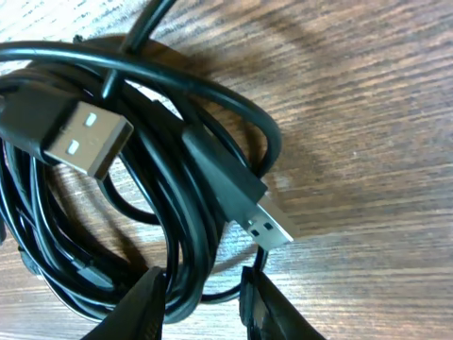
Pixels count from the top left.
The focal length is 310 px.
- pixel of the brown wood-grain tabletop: x=399, y=142
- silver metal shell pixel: x=83, y=142
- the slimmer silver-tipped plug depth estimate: 78mm
